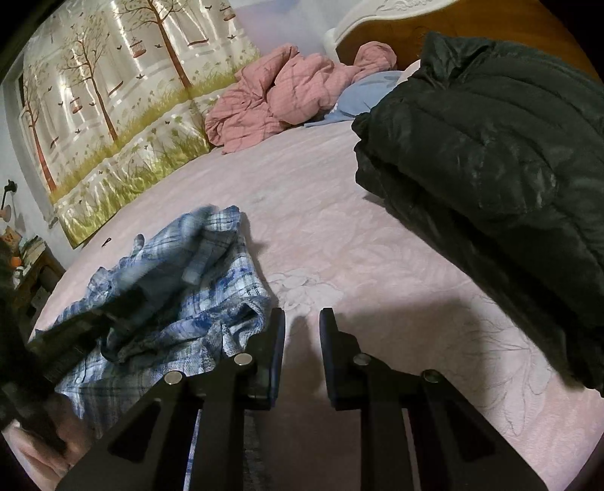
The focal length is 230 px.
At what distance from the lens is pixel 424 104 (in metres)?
0.112

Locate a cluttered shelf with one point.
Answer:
(30, 260)

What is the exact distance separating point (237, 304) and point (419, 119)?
169 millimetres

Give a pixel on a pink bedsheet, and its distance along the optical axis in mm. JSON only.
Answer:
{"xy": [302, 196], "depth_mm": 293}

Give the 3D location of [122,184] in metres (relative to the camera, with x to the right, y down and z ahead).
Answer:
(-1.045, -0.411, 1.009)

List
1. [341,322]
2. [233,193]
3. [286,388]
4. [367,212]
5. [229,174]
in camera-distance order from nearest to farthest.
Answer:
1. [286,388]
2. [341,322]
3. [367,212]
4. [233,193]
5. [229,174]

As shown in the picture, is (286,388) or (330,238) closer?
(286,388)

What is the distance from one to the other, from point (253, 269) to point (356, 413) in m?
0.129

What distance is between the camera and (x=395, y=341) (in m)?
0.112

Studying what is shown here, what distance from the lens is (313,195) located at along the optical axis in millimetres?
288

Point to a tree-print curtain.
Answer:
(125, 94)

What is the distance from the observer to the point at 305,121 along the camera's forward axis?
2.375 feet

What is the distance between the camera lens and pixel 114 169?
0.941m

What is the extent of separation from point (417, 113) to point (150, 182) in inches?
54.73

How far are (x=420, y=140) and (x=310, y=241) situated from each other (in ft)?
0.425

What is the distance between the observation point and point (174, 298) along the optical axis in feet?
0.583

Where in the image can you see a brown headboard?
(408, 22)

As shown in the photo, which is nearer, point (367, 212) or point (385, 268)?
point (385, 268)

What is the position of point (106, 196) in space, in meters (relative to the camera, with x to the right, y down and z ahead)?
(-1.153, -0.346, 0.978)

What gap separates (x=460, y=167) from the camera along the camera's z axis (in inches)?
3.57

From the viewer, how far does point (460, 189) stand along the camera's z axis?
9.4 centimetres
